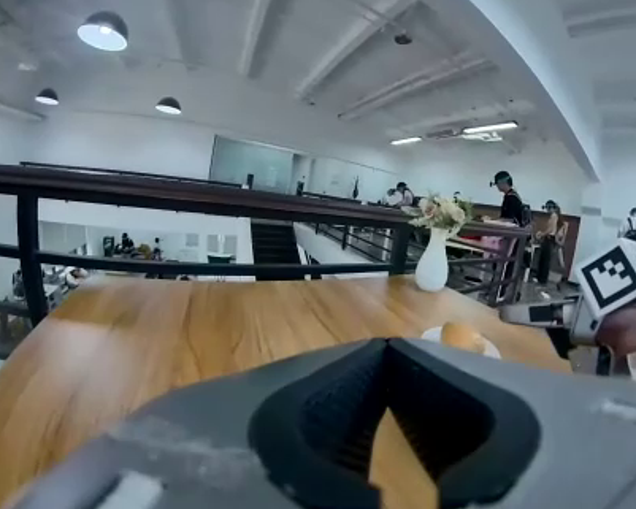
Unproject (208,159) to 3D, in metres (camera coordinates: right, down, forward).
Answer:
(-2.719, -2.185, 5.485)

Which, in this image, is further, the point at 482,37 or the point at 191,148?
the point at 191,148

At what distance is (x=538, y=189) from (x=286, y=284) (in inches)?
205.81

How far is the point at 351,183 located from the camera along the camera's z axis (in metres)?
5.74

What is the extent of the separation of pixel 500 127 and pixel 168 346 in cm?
496.6

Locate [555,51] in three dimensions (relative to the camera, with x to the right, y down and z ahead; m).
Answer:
(2.103, -1.858, 1.007)

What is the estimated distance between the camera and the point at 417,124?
5022 millimetres

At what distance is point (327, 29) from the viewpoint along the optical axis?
2.90 metres

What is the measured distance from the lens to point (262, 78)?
5044mm

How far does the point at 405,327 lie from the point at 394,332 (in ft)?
0.12

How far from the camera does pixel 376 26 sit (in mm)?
2375

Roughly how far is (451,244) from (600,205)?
343.3 centimetres

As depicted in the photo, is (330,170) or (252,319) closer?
(252,319)

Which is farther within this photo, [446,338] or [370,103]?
[370,103]

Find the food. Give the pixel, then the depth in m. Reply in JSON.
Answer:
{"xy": [460, 336], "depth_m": 0.358}

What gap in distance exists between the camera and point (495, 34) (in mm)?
763

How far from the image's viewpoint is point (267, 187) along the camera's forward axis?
6.11 metres

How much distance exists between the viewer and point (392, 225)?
883 mm
